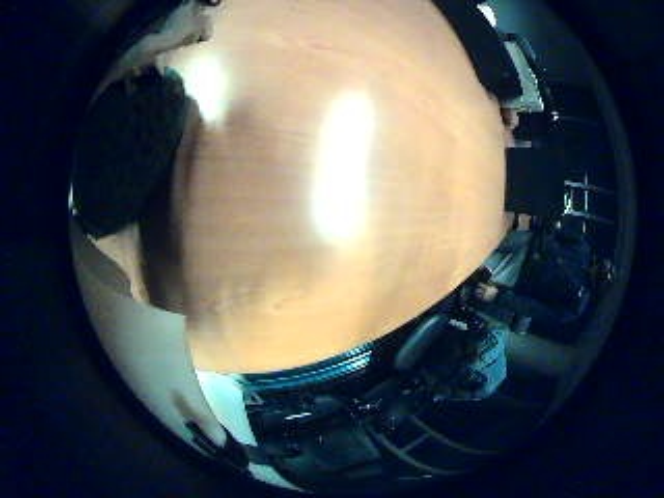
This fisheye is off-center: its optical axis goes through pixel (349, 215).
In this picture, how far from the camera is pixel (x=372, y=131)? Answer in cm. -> Around 12.3 centimetres
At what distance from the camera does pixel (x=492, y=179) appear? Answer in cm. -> Around 33.2 centimetres
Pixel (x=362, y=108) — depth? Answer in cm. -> Around 11.5 centimetres
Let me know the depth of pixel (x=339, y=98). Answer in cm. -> Around 10.4 centimetres
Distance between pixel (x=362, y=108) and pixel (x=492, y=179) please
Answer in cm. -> Around 44.2 centimetres
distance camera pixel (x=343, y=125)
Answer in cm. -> Around 11.0 centimetres
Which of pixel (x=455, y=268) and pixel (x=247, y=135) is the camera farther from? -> Pixel (x=455, y=268)
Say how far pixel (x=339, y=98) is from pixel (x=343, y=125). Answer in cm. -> Around 2.3 centimetres
